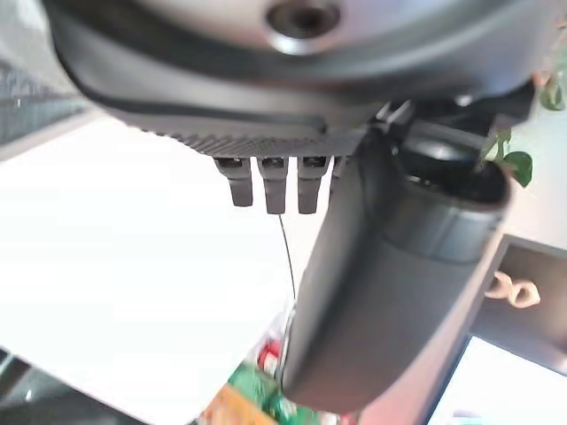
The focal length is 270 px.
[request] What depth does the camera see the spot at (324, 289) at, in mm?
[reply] Close to 83mm.
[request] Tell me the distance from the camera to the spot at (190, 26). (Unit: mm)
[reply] The depth is 44mm.
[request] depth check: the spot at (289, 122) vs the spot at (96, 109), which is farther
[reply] I'd go with the spot at (96, 109).
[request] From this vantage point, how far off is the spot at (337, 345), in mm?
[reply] Roughly 85mm from the viewpoint.
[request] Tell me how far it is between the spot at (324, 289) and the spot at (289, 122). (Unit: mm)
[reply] About 50mm.
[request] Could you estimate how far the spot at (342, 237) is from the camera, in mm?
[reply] Roughly 74mm from the viewpoint.
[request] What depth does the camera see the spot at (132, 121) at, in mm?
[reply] Maybe 60mm.
